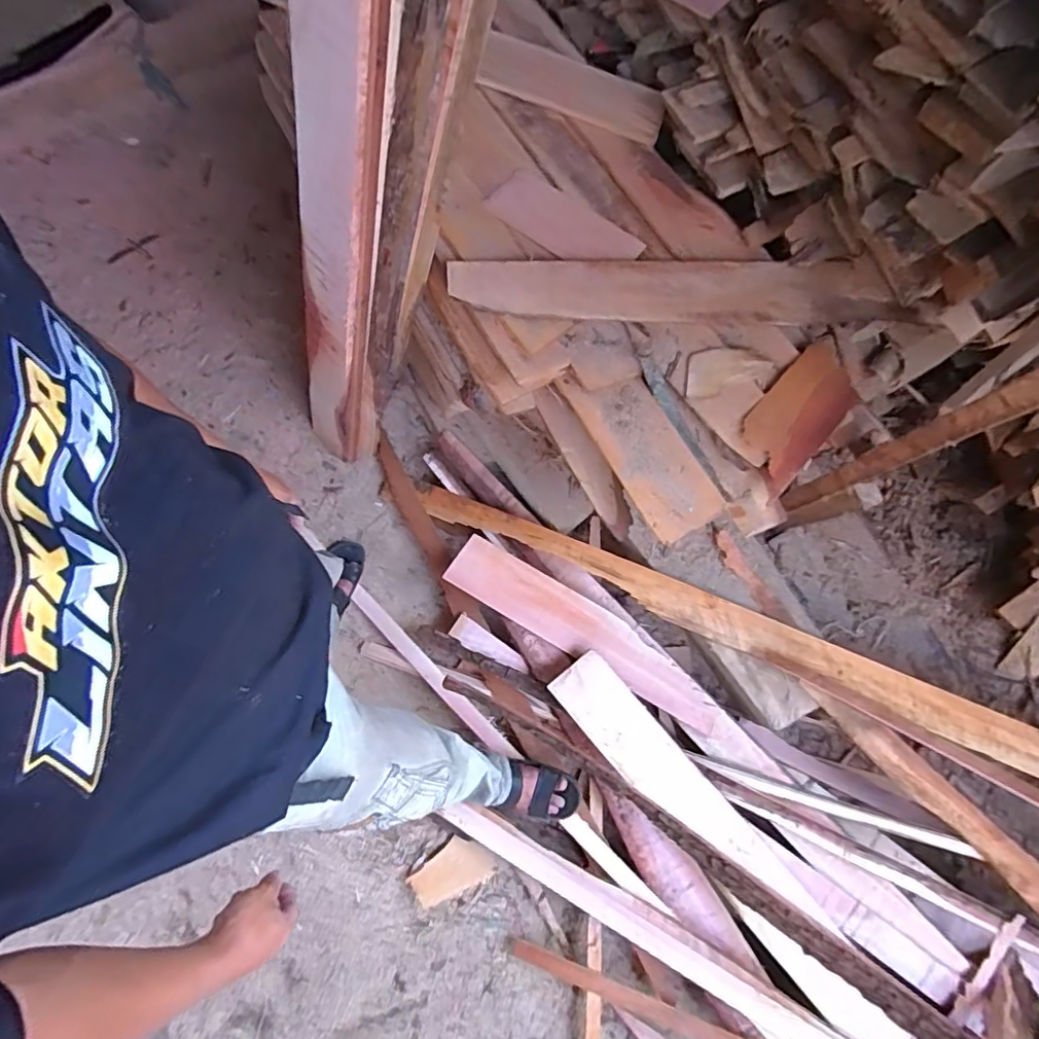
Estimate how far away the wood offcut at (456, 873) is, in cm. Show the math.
Edges: (419, 906), (483, 847)
Real span ≈ 17.9 cm
Span in pixels = √((483 − 419)² + (906 − 847)²) = 87 px
Focal length ≈ 580 px
Depth = focal length × real span ÷ span in pixels = 580 × 17.9 ÷ 87 = 119.3 cm
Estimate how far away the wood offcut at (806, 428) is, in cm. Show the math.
Edges: (829, 338), (772, 498)
Real span ≈ 31.2 cm
Span in pixels = √((829 − 772)² + (498 − 338)²) = 170 px
Depth = focal length × real span ÷ span in pixels = 580 × 31.2 ÷ 170 = 106.4 cm
